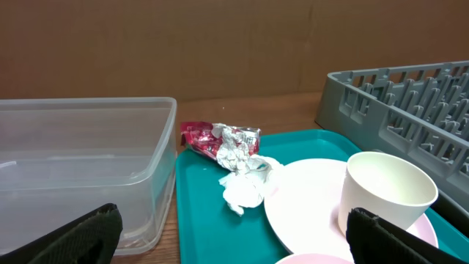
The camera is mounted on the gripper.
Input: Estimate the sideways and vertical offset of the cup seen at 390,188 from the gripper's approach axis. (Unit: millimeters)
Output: The alignment correction needed for the cup seen at 390,188 in the gripper's frame is 171 millimeters to the right and 97 millimeters down.
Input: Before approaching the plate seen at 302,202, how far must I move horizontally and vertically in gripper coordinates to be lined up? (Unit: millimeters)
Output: Go 88 millimeters to the right and 148 millimeters down.
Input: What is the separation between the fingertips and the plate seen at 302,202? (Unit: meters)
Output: 0.243 meters in a straight line.
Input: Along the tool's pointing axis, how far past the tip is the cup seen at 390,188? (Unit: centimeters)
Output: 13.6 centimeters in the pointing direction.
